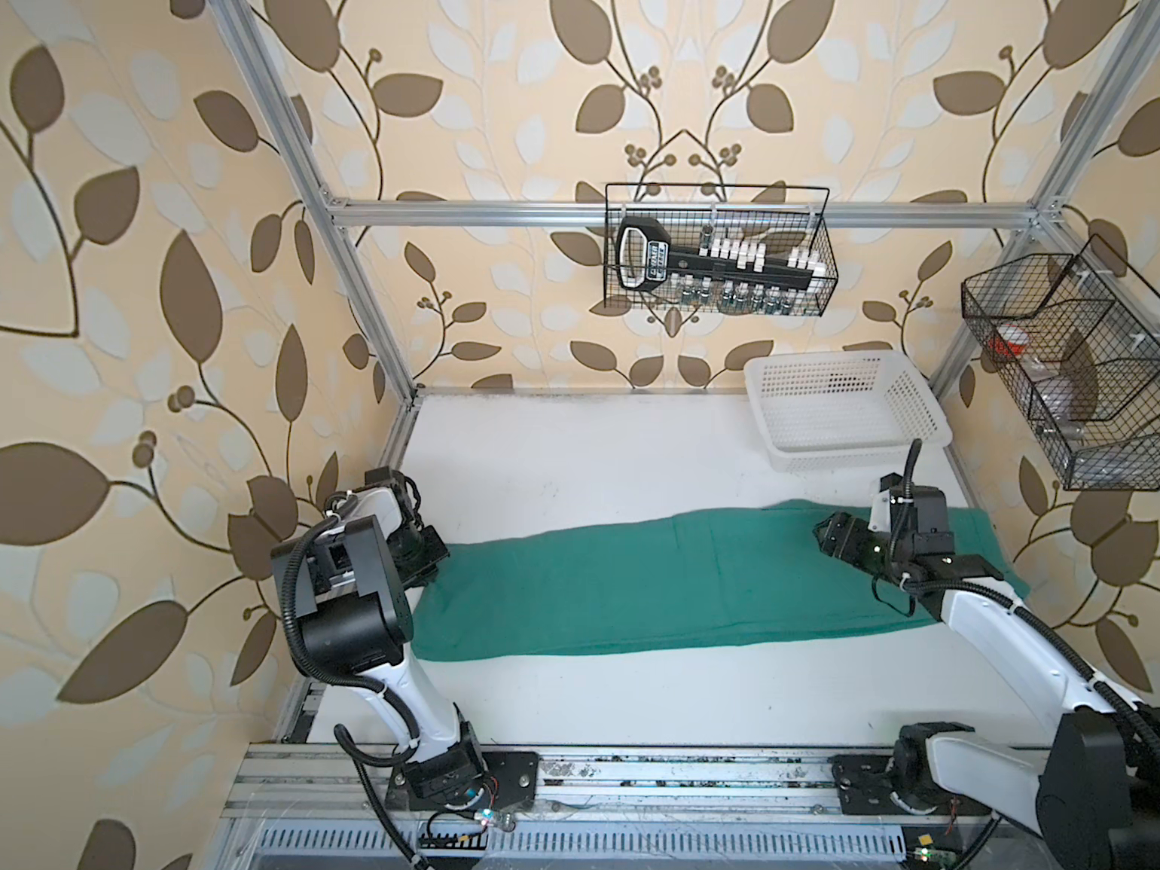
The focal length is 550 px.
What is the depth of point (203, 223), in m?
0.699
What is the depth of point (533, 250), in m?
1.005
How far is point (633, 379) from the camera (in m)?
1.242
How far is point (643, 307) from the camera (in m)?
1.120
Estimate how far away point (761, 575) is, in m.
0.947
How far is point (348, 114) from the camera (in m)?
0.832
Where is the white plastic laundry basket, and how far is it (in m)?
(859, 408), 1.198 m
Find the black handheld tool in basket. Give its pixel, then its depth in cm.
(647, 257), 86.1 cm
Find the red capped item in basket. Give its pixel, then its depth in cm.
(1009, 336), 89.0 cm
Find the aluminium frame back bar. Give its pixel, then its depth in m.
(344, 214), 0.927 m
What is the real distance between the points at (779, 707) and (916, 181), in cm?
86.1
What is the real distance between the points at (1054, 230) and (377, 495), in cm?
108.8
